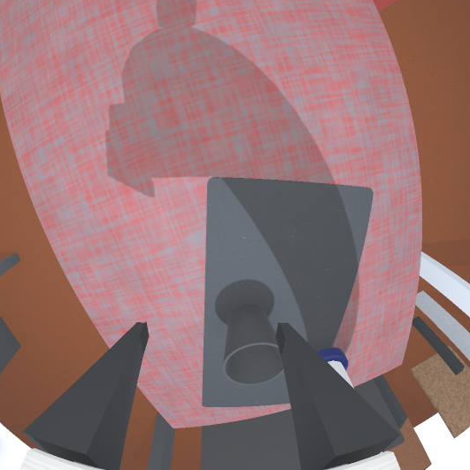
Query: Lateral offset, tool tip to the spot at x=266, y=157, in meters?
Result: right 0.059 meters
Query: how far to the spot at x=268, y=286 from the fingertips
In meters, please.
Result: 0.181 meters
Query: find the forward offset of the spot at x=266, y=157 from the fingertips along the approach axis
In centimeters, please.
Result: 15.8 centimeters
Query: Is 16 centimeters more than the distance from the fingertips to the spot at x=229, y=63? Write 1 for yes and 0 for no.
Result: 0
